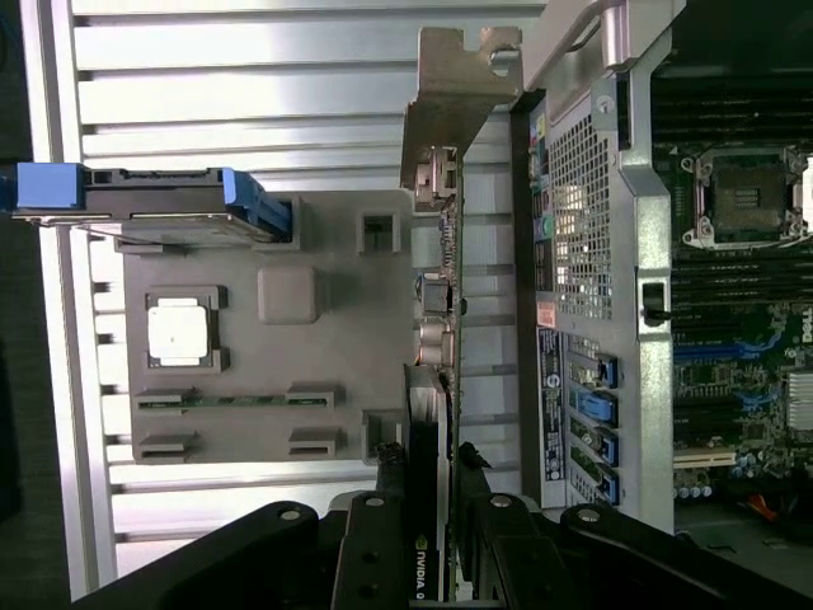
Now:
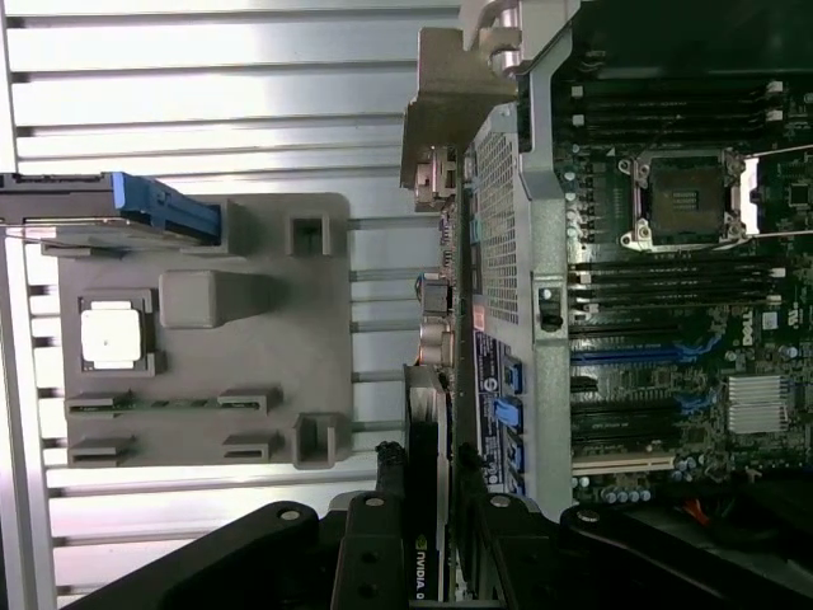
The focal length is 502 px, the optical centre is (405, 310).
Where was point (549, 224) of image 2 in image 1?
[653, 220]
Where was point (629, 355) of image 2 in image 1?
[690, 351]
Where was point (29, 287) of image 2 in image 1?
[94, 284]
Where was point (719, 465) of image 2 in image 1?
[779, 461]
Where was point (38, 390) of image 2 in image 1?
[101, 387]
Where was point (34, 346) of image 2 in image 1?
[98, 343]
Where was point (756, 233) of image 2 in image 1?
out of view
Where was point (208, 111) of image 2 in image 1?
[272, 108]
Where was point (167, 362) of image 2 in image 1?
[230, 359]
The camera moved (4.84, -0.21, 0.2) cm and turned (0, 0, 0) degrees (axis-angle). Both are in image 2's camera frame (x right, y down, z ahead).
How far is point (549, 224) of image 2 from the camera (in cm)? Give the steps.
Match in image 1: (653, 220)
Lens distortion: small
Corrected for the turn = (653, 220) rotated by (0, 0, 0) degrees = (653, 220)
Disparity in x = 653 - 549 = 104 px
Pixels from centre = 653 - 405 = 248 px
Depth = (focal length * move right - pixels from centre * move ahead) / disparity = (502 * 4.84 - 248 * 0.2) / 104 = (2429.68 - 49.6) / 104 = 2380.08 / 104 = 22.9 cm
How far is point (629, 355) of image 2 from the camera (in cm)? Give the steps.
Match in image 1: (690, 351)
Lens distortion: small
Corrected for the turn = (690, 351) rotated by (0, 0, 0) degrees = (690, 351)
Disparity in x = 690 - 629 = 61 px
Pixels from centre = 690 - 405 = 285 px
Depth = (focal length * move right - pixels from centre * move ahead) / disparity = (502 * 4.84 - 285 * 0.2) / 61 = (2429.68 - 57) / 61 = 2372.68 / 61 = 38.9 cm
